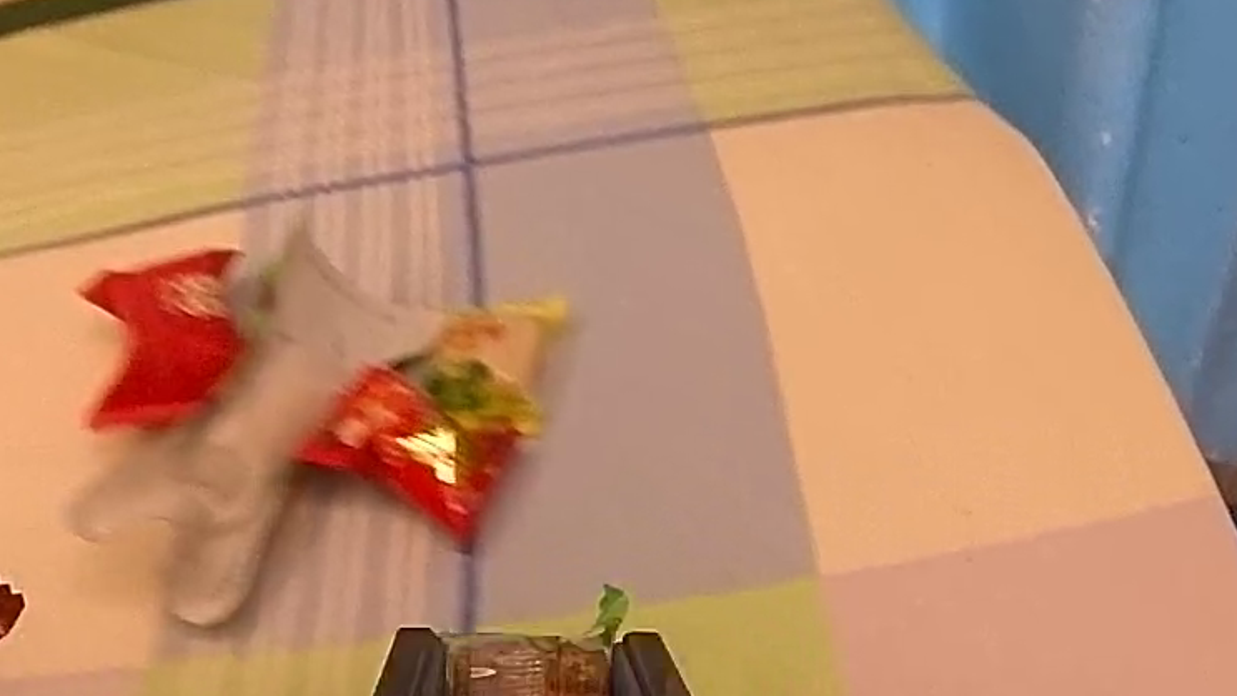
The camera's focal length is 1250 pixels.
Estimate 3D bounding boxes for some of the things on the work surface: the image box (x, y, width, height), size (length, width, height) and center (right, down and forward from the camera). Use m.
red candy wrapper: [301, 303, 263, 240]; [0.065, 0.039, 0.018]; [-0.039, 0.012, 0.300] m

